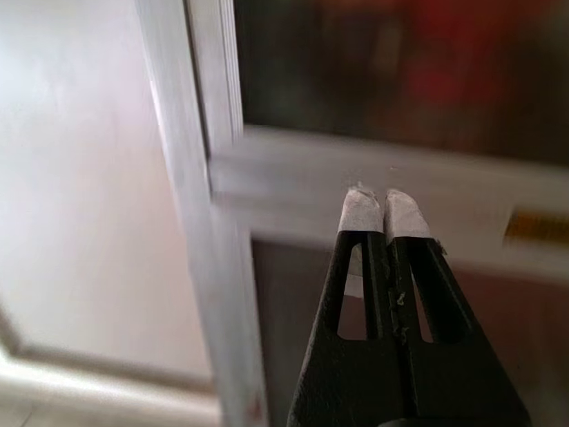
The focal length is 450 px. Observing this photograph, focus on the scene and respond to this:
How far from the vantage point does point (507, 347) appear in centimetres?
42.9

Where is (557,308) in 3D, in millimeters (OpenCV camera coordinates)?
(249, 87, 380)

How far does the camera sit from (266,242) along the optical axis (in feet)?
1.437

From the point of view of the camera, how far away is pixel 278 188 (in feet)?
1.298

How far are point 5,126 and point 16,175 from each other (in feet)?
0.310

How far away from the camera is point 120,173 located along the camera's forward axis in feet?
2.418

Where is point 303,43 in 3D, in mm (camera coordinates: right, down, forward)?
(15, -125, 332)

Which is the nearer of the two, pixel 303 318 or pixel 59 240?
pixel 303 318

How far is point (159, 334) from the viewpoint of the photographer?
0.978 m

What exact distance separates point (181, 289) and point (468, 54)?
0.699m

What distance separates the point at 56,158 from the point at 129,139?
0.483ft

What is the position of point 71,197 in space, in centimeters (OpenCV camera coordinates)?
(-35.3, -2.6, 80.0)

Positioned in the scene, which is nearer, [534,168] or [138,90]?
[534,168]

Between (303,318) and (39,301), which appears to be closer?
(303,318)

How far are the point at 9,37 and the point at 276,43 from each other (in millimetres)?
486

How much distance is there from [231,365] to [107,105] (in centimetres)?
39.8

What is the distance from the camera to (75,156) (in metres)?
0.741

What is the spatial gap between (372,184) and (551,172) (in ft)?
0.464

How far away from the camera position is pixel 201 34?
0.334 meters

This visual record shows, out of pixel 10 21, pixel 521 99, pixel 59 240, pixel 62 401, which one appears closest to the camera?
pixel 521 99

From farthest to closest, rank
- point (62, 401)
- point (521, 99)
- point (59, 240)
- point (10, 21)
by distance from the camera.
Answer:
point (62, 401) > point (59, 240) > point (10, 21) > point (521, 99)

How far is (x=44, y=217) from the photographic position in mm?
849

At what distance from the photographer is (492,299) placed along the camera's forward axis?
39.7 centimetres
